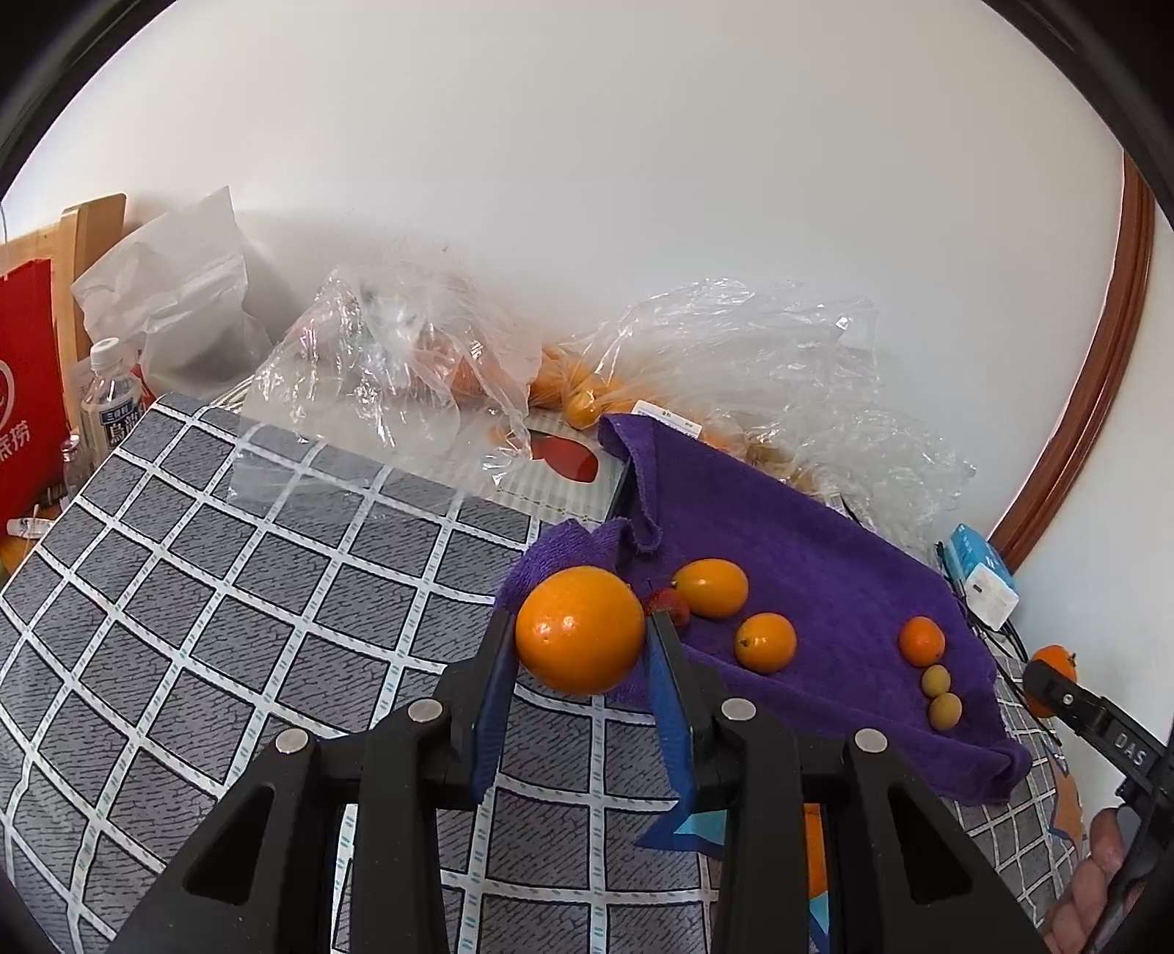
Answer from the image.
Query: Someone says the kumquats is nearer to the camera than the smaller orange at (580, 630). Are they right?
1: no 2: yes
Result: 1
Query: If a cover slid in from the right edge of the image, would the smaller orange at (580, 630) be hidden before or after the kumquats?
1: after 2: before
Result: 1
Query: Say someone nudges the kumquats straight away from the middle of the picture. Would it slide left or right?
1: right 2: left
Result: 1
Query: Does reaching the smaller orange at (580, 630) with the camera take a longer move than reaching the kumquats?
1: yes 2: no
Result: 2
